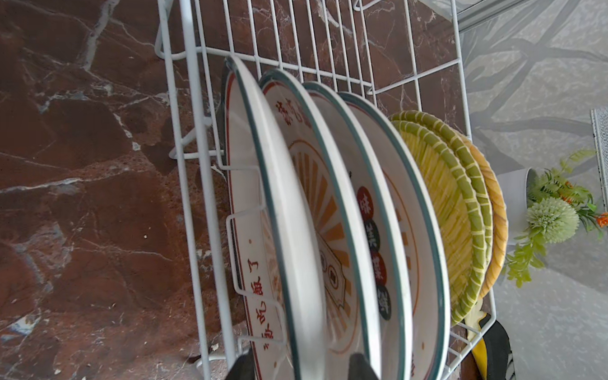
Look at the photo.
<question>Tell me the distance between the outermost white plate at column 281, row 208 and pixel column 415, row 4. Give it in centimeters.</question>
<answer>60.8cm.</answer>
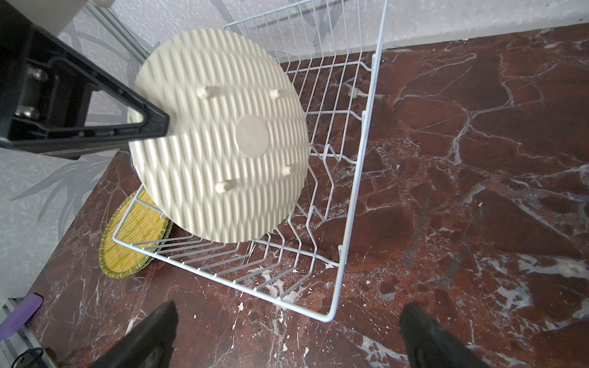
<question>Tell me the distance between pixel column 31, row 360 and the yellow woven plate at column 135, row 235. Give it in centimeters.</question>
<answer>28.3cm.</answer>
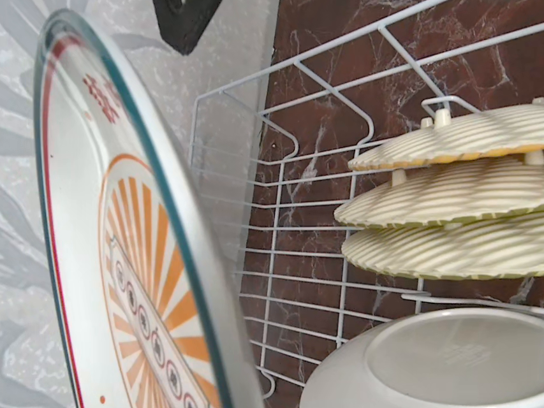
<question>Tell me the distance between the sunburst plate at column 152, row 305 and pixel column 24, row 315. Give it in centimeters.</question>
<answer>39.1cm.</answer>
